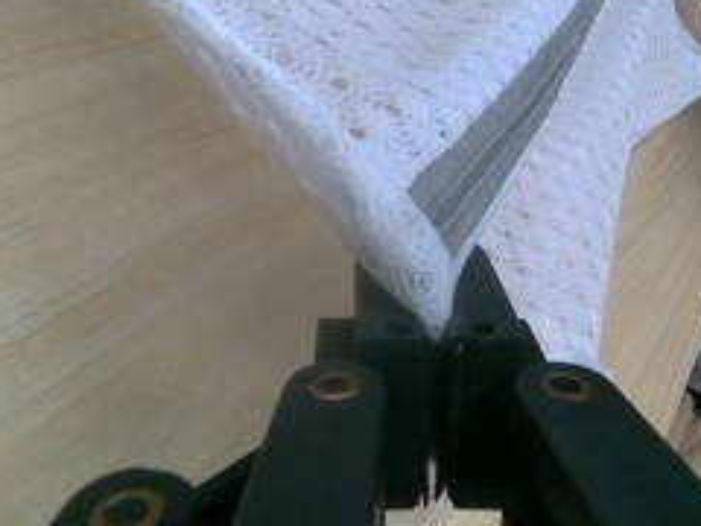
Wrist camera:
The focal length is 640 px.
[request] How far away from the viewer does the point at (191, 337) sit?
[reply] 5.1 inches.
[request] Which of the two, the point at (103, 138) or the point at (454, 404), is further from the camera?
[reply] The point at (103, 138).
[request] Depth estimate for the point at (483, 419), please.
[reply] 3.1 inches.
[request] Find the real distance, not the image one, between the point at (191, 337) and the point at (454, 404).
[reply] 2.7 inches.
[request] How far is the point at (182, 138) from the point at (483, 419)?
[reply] 3.8 inches.
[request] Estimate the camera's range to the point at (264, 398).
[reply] 5.4 inches.
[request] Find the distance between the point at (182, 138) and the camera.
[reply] 5.6 inches.
